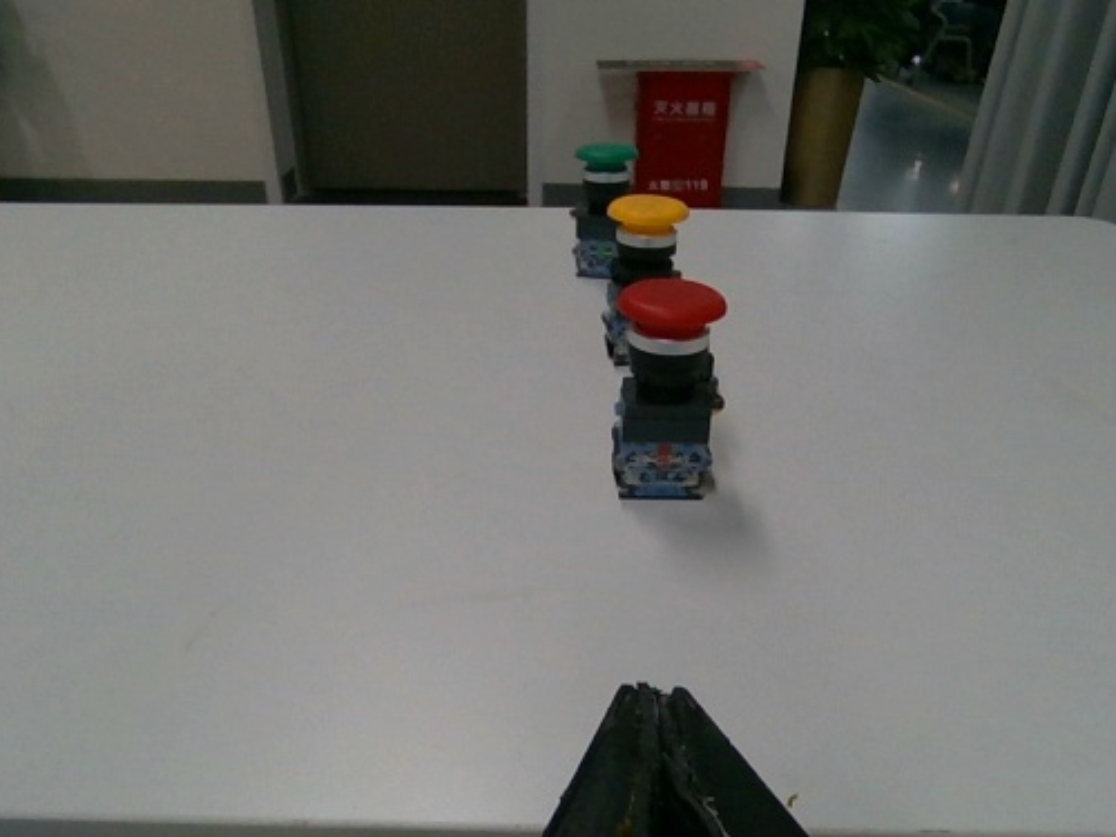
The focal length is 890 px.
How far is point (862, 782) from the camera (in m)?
0.230
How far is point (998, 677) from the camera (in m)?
0.263
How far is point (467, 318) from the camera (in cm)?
50.8
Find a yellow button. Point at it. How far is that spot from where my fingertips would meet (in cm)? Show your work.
Where the fingertips would meet: at (630, 713), depth ≈ 10.0 cm
Yellow button: at (646, 213), depth ≈ 41.4 cm
Forward = object depth - fingertip depth = 41.4 - 10.0 = 31.4 cm
Right of the fingertips ≈ 3.2 cm
Down from the fingertips ≈ -16.3 cm
Distance = sqrt(forward^2 + right^2 + down^2) = sqrt(31.4^2 + 3.2^2 + (-16.3)^2) = 35.5 cm
